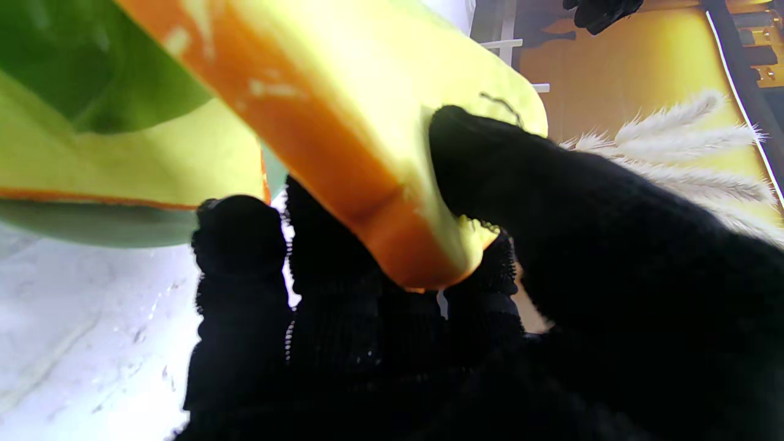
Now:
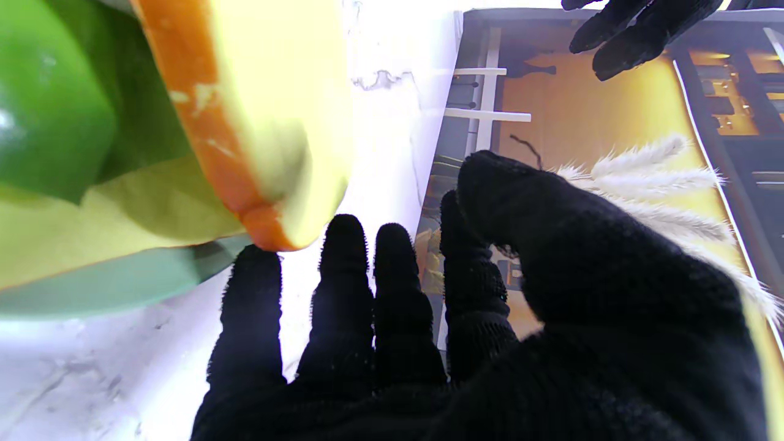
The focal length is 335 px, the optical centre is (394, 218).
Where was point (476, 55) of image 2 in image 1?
[491, 29]
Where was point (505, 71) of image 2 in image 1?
[520, 42]
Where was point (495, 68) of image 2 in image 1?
[510, 40]
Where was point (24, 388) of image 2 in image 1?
[65, 331]
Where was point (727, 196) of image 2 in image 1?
[767, 153]
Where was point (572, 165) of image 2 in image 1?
[595, 133]
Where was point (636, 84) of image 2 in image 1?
[663, 41]
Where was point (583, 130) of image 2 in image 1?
[606, 96]
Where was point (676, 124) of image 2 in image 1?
[710, 80]
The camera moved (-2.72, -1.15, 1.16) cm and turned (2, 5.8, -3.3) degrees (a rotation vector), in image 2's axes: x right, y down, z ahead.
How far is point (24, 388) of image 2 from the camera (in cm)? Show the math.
Same point in image 1: (65, 331)
Lens distortion: too large to triangulate
Depth by eye ≈ 9.5 cm
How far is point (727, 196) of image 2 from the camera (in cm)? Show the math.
Same point in image 1: (767, 153)
Lens distortion: too large to triangulate
Depth by eye ≈ 50.9 cm
